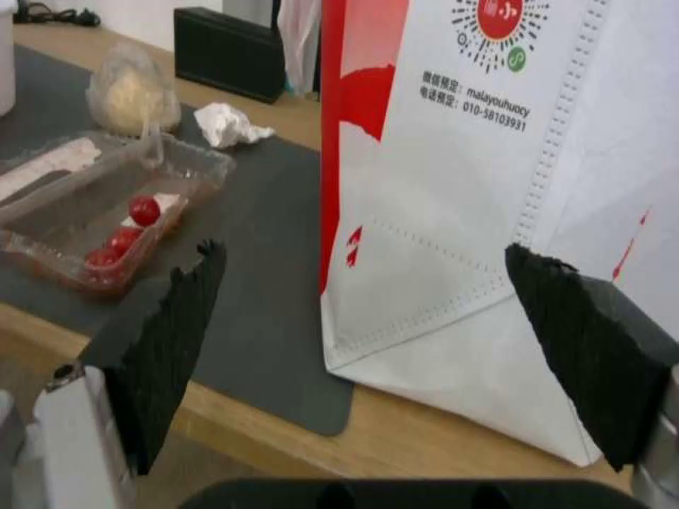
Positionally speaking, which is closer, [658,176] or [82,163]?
[658,176]

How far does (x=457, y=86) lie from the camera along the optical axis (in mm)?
176

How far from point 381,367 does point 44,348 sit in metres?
0.227

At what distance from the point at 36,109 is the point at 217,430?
0.441 metres

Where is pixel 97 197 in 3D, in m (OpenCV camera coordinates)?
(-0.234, -0.041, 0.327)

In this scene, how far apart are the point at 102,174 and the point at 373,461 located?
32.1cm

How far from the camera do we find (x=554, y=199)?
180 mm

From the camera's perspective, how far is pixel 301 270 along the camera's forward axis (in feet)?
1.122

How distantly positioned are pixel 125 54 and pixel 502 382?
20.24 inches

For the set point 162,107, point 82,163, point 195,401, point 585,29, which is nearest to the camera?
point 585,29

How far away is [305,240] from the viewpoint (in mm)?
380

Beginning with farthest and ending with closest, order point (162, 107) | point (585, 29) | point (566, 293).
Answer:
1. point (162, 107)
2. point (585, 29)
3. point (566, 293)

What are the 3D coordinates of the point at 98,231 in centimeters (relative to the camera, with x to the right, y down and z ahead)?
(-21.7, -1.5, 30.7)

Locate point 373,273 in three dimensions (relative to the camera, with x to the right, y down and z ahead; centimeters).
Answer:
(2.1, 0.9, 22.1)

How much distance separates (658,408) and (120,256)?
0.301 meters

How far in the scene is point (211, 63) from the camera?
0.675 metres

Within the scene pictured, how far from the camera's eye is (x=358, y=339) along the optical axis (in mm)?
243

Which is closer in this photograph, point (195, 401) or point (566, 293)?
point (566, 293)

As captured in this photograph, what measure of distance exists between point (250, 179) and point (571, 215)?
36.3 centimetres

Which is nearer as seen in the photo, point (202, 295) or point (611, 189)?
point (202, 295)

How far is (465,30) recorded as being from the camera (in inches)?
6.63

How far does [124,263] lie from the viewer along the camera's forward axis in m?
0.246

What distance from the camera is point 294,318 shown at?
293 millimetres
